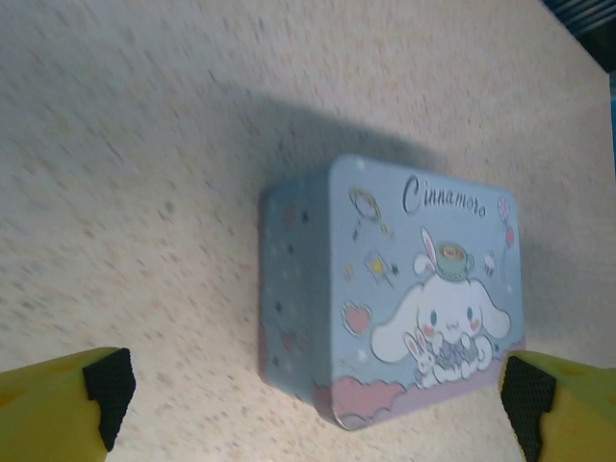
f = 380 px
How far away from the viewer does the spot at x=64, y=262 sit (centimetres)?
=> 17.4
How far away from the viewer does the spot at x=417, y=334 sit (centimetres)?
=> 19.7
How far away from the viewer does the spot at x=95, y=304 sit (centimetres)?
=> 18.0
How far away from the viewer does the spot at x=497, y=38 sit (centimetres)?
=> 44.3
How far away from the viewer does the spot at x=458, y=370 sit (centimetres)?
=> 21.4
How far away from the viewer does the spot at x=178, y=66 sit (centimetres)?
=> 21.6
